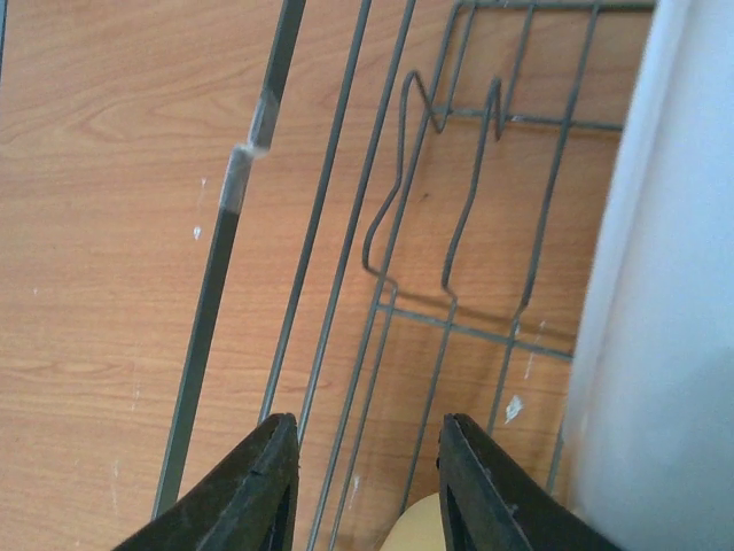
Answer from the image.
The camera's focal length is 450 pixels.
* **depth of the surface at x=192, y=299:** 29 centimeters
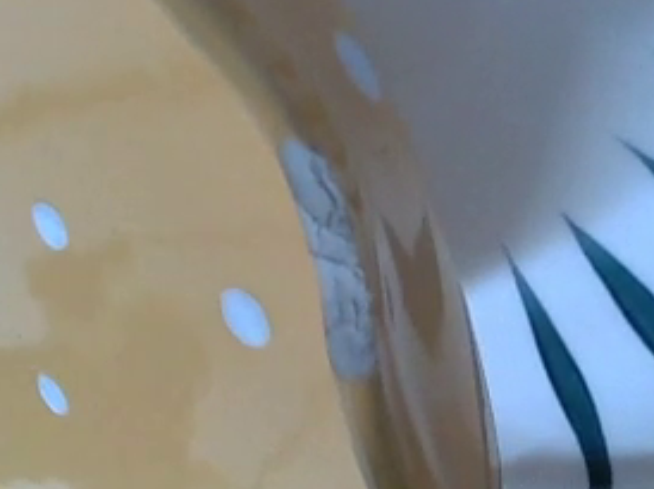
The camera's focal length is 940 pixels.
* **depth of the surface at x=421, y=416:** 8 centimeters
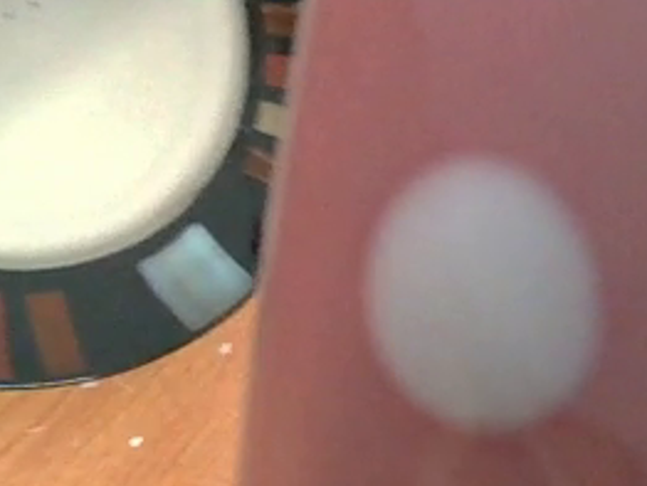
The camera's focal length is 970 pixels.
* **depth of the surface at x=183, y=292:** 29 centimeters
